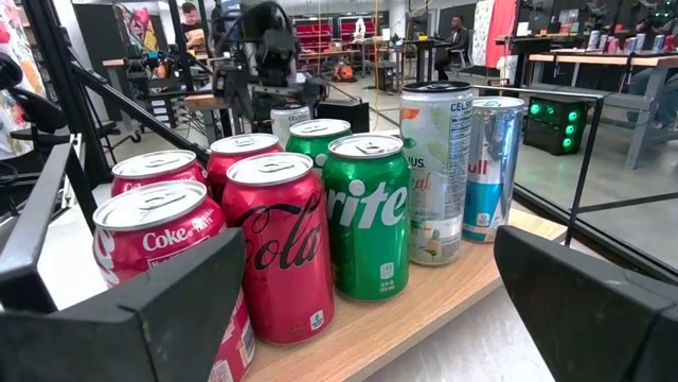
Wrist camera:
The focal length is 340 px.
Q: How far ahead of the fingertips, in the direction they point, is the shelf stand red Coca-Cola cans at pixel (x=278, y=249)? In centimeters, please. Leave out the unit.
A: 8.9
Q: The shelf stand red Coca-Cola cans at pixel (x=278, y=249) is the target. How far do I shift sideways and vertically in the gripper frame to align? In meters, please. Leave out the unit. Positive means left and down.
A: (0.048, 0.052)
